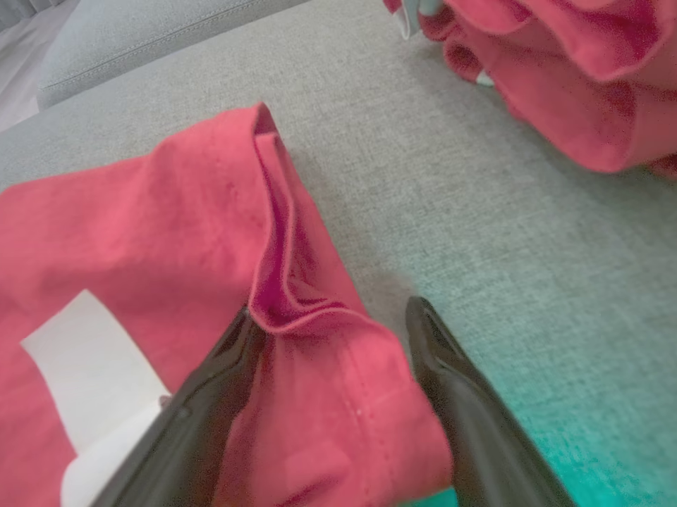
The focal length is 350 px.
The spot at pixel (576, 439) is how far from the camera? 7.4 cm
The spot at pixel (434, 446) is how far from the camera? 6.8 cm
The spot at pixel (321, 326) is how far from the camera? 8.5 cm
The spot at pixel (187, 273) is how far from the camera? 9.8 cm
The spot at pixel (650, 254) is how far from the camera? 9.3 cm
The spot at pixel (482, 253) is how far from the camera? 10.2 cm
